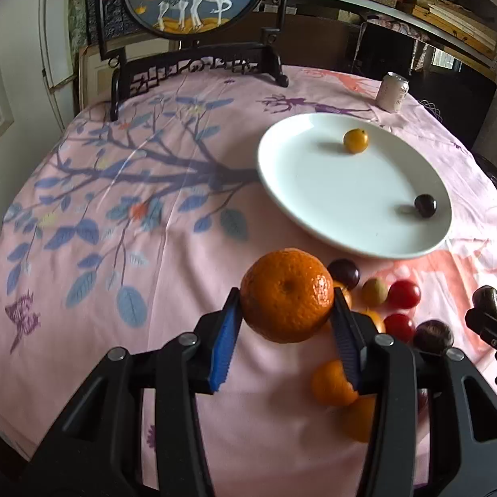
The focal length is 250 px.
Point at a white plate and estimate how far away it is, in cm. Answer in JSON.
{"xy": [355, 200], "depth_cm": 27.9}
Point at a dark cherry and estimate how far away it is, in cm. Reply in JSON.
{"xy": [343, 269], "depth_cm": 20.3}
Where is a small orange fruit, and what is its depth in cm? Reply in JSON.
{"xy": [288, 287], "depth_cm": 9.8}
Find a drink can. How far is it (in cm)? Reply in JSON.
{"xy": [395, 86], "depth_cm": 44.4}
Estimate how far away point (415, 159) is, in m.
0.32
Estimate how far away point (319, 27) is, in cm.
86.1
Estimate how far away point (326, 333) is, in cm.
18.8
